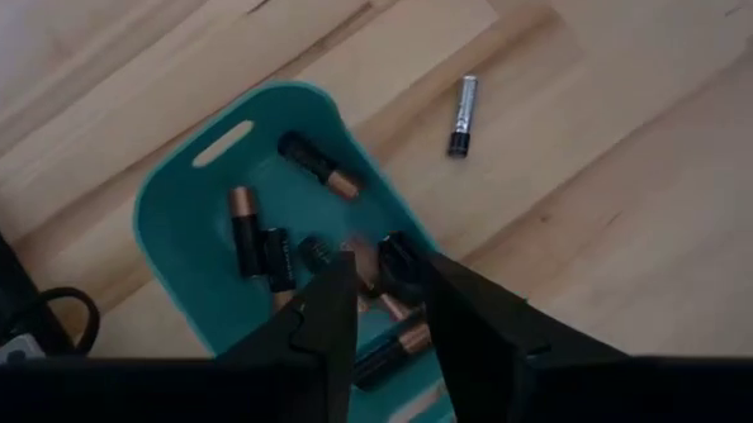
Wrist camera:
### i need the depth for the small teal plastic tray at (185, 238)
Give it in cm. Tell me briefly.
It's 19.8 centimetres away.

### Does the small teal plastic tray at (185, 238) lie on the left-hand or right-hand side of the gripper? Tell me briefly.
Confirmed: left.

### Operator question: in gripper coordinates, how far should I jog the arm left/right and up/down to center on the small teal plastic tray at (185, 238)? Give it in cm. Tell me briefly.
Shift 9.1 centimetres to the left and 3.0 centimetres down.

